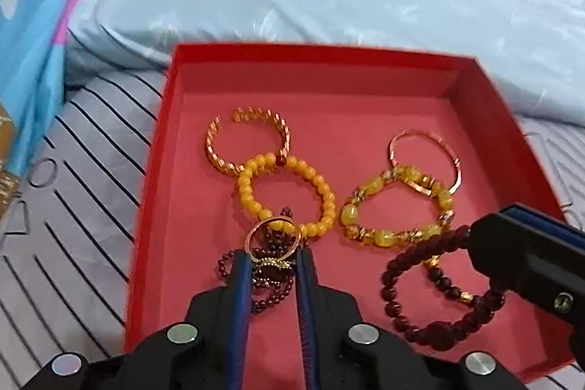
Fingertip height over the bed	77 mm
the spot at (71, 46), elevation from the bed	21 mm
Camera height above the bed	200 mm
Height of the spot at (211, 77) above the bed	19 mm
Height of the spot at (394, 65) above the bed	32 mm
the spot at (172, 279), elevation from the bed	0 mm
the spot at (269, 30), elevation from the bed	36 mm
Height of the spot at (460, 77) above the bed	27 mm
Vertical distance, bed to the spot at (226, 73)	22 mm
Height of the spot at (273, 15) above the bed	39 mm
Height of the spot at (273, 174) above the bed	0 mm
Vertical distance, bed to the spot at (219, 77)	19 mm
